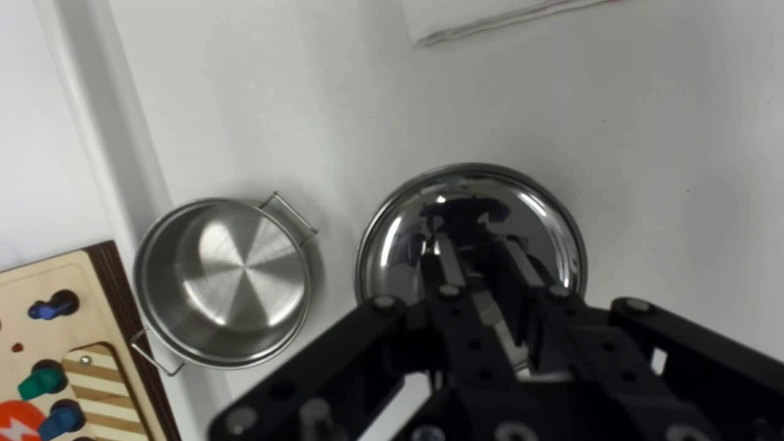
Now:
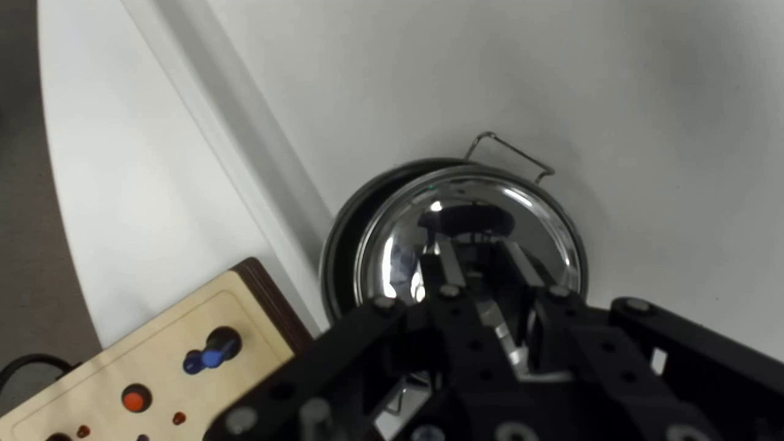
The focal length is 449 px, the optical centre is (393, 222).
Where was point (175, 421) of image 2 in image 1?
[14, 349]
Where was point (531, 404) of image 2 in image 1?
on the gripper
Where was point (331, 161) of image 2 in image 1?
[188, 187]
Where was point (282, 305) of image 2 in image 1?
[123, 284]
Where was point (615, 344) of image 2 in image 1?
on the gripper
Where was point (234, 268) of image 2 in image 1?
[86, 248]
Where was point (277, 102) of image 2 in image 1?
[156, 131]
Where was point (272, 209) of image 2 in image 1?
[123, 215]
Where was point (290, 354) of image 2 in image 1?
[114, 323]
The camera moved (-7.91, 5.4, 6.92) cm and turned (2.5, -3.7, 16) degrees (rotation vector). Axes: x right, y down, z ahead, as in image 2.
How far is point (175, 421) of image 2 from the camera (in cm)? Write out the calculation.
Match in image 1: (14, 349)
Lens distortion: small
With the camera's turn undone = (14, 349) rotated by (-2.5, 3.7, -16) degrees = (104, 457)
Shift in x = 104 - 175 = -71 px
Pixels from centre = 104 - 393 = -289 px
Depth = (focal length * move right - pixels from centre * move ahead) / shift = (449 * (-7.91) - (-289) * 6.92) / (-71) = (-3551.59 - (-1999.88)) / (-71) = -1551.71 / (-71) = 21.9 cm
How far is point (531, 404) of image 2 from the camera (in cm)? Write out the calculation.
Match in image 1: it moves with the camera, so can't triangulate
Depth: about 7.9 cm
